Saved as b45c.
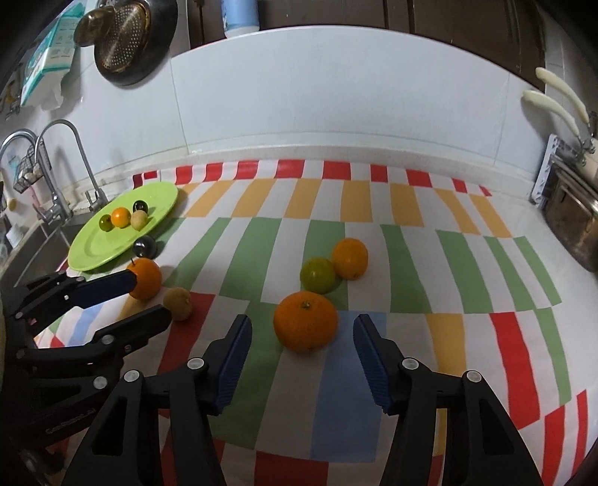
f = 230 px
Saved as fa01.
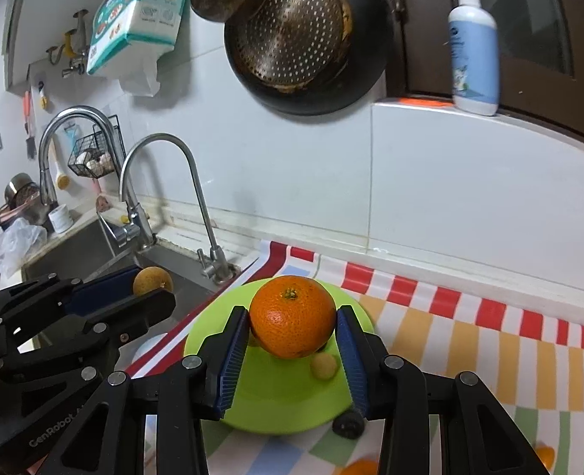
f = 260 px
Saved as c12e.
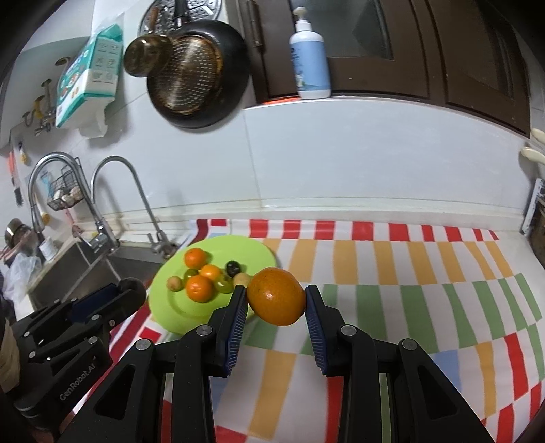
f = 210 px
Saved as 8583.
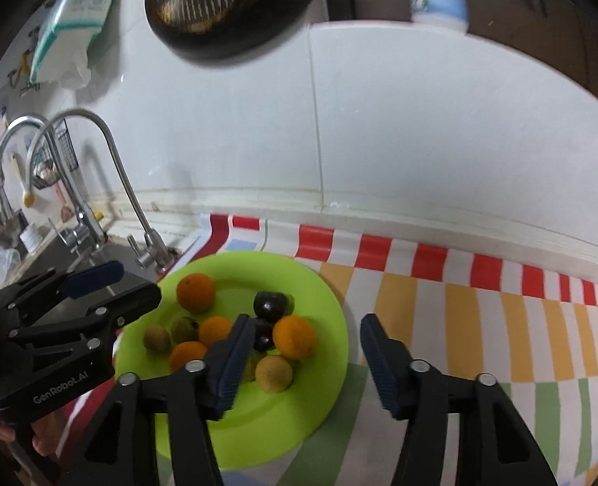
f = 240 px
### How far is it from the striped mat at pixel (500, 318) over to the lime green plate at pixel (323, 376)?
I get 187 millimeters.

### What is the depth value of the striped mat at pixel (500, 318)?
I'd estimate 172 millimeters.

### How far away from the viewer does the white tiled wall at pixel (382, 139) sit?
212 millimeters.

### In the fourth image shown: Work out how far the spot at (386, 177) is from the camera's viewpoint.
It's about 234 millimeters away.

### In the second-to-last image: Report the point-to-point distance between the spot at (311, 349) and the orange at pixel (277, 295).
Around 159 millimeters, point to point.

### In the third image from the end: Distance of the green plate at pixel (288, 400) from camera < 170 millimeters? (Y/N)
N

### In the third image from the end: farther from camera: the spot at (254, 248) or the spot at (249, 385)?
It's the spot at (254, 248).

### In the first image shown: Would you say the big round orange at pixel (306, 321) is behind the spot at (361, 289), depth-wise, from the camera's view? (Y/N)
N

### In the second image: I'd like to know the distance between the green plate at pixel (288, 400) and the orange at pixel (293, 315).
approx 173 millimeters

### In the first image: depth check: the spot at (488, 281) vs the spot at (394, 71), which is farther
I think the spot at (394, 71).

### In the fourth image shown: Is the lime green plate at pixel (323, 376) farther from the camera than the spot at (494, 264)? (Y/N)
N

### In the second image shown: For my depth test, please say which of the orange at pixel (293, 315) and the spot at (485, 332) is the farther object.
That would be the spot at (485, 332).

